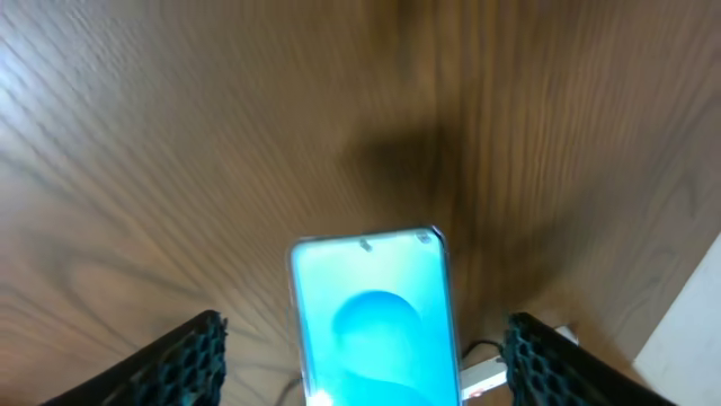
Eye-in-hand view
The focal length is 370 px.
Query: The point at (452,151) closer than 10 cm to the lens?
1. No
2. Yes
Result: 1.
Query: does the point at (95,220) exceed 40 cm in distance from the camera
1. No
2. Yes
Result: 1.
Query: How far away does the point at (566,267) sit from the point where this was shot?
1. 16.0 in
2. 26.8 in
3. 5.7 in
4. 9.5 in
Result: 1.
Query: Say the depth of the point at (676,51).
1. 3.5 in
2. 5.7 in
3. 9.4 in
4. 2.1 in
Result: 3.
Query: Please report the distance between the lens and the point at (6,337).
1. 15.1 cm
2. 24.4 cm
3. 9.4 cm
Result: 2.
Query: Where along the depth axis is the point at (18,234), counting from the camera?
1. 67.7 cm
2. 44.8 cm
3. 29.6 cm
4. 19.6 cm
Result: 4.
